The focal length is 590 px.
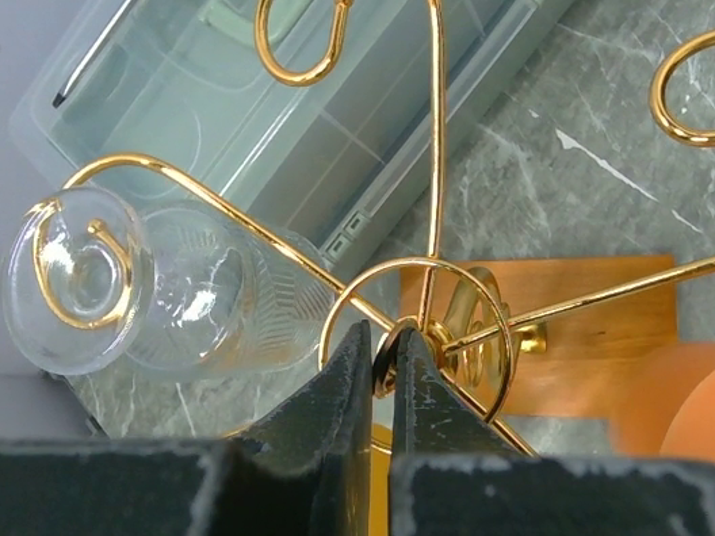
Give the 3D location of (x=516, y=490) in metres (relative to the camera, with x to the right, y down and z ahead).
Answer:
(0.009, 0.012, 0.032)

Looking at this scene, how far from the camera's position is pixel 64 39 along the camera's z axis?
398 mm

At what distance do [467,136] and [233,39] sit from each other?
0.755ft

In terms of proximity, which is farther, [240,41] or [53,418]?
[53,418]

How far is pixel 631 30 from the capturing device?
45.9 centimetres

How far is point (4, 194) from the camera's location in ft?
1.665

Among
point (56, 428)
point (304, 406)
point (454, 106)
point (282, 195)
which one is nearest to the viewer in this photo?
point (304, 406)

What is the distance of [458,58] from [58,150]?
0.880ft

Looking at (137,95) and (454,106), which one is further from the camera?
(454,106)

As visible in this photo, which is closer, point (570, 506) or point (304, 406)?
point (570, 506)

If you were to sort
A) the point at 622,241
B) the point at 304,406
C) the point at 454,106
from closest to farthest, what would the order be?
1. the point at 304,406
2. the point at 454,106
3. the point at 622,241

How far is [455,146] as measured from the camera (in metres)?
0.498

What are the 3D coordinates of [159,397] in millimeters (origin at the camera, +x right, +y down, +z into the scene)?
(-194, 128, 598)

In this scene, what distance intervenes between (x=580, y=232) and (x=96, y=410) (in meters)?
0.510

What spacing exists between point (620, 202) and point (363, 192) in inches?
8.11

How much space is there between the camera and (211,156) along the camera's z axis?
13.42 inches

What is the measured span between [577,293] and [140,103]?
329mm

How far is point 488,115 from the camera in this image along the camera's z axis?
1.638ft

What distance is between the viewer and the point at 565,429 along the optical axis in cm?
43.8

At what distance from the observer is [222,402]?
568mm

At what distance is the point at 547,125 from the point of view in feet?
1.564

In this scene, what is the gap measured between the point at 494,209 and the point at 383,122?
0.149m

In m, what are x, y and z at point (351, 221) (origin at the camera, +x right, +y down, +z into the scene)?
(-0.003, -0.033, 0.413)
